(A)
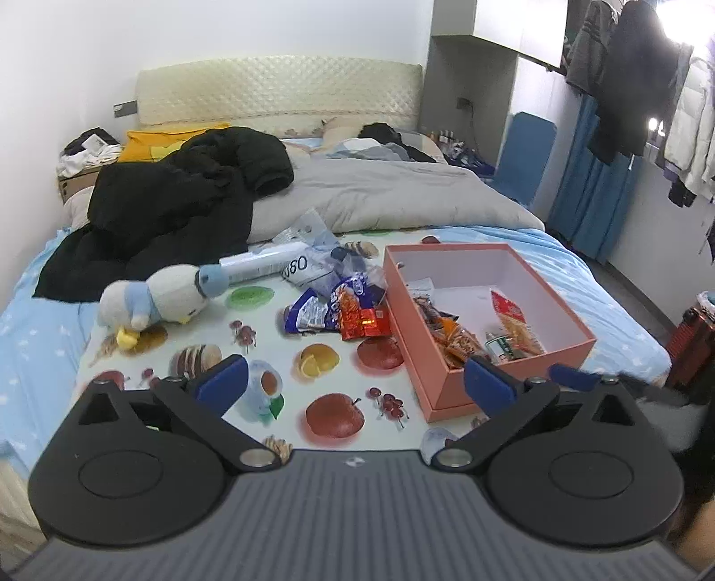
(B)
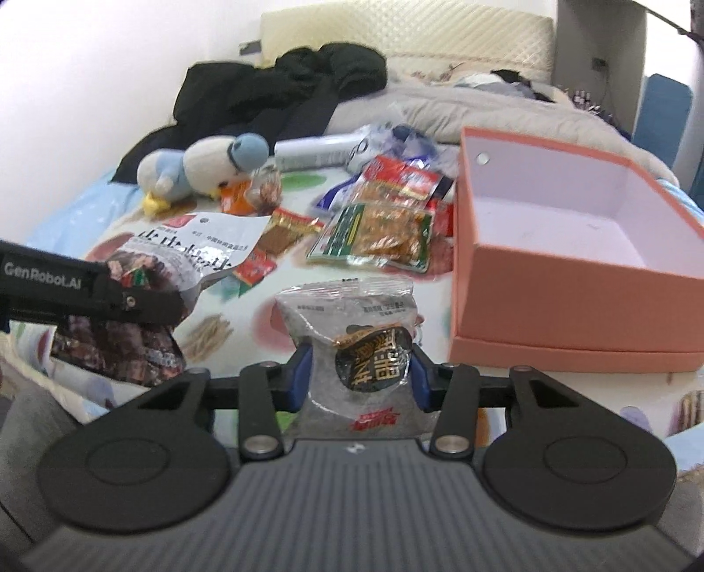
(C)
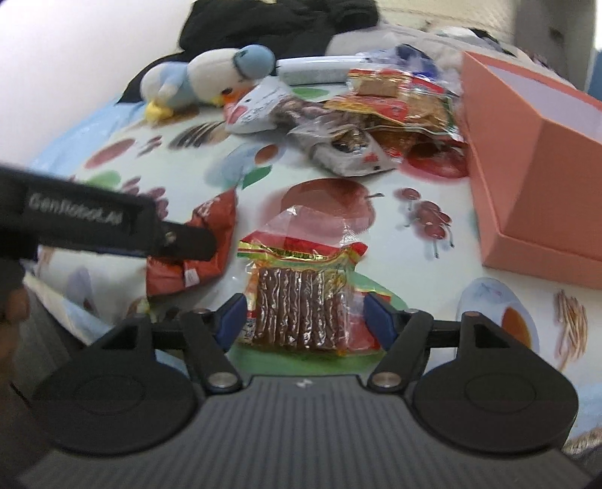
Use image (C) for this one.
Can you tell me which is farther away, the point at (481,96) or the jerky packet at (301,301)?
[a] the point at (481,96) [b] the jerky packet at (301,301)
a

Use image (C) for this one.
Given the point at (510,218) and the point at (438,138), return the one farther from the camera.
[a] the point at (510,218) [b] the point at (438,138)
b

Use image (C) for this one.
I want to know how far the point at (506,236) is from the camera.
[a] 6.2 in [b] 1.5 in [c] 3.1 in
a

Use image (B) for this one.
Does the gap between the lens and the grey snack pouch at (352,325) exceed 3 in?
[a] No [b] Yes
b

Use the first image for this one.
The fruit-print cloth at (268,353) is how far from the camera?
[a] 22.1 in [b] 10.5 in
a

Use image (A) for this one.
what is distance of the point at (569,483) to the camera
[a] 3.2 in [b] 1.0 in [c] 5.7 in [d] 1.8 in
d

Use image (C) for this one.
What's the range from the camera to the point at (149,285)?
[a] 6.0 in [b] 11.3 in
a

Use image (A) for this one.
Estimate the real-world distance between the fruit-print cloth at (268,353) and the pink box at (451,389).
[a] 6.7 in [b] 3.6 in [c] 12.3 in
c

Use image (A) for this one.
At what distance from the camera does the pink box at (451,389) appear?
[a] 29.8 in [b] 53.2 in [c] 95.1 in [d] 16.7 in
d

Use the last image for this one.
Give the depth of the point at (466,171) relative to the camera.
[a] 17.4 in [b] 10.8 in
b

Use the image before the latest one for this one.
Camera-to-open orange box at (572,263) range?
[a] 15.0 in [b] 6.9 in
b

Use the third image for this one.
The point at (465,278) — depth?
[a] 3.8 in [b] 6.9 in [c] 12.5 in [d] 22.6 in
b

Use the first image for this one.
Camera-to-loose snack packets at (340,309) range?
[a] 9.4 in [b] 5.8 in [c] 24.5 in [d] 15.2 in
c

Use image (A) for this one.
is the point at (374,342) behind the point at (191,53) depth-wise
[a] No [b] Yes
a

